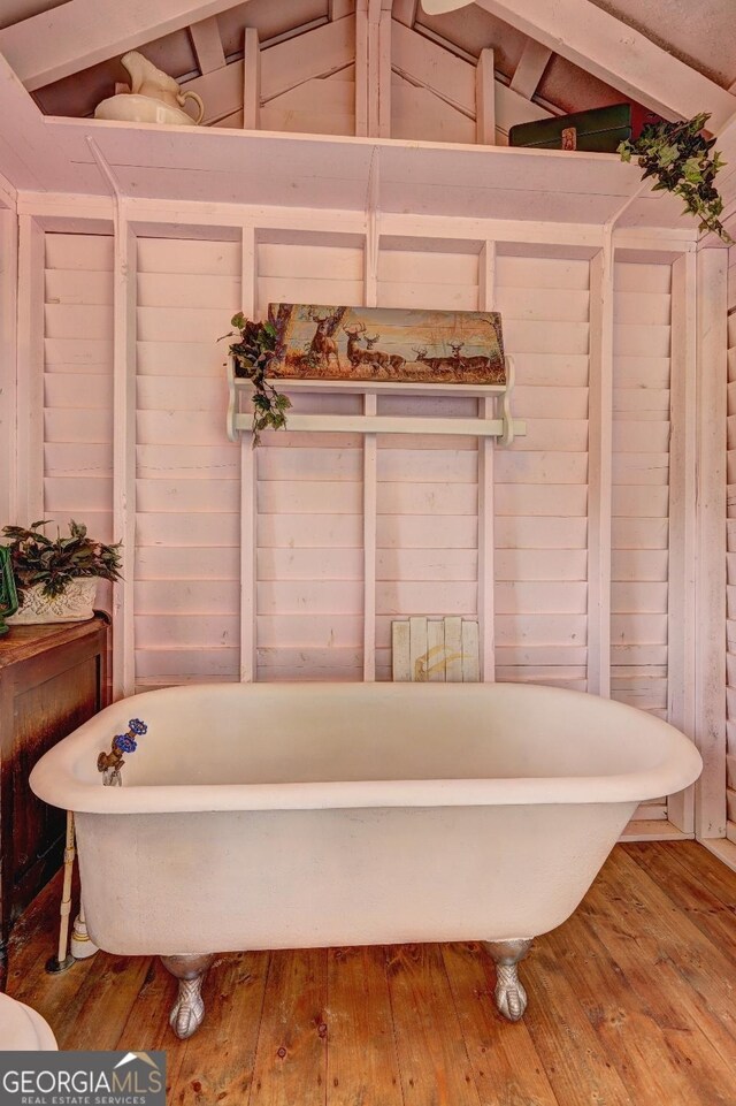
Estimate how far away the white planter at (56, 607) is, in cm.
164.6
